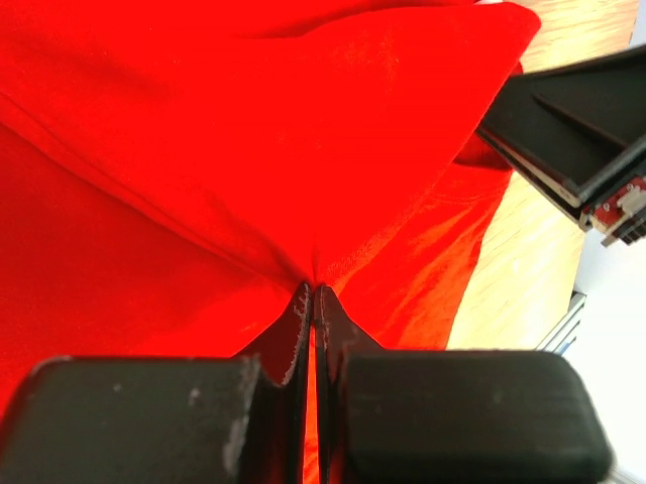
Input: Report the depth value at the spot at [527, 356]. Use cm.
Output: ~3.5 cm.
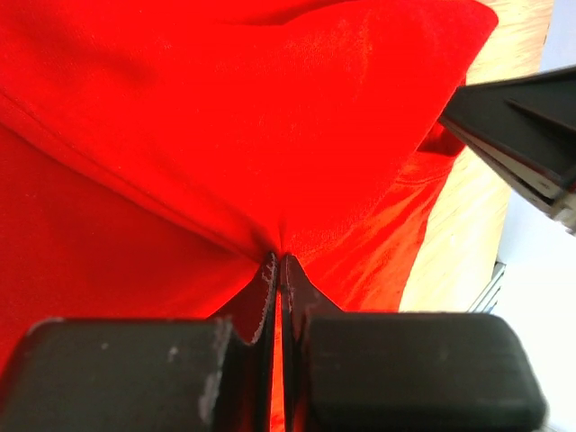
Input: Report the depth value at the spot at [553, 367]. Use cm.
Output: ~53.2 cm.
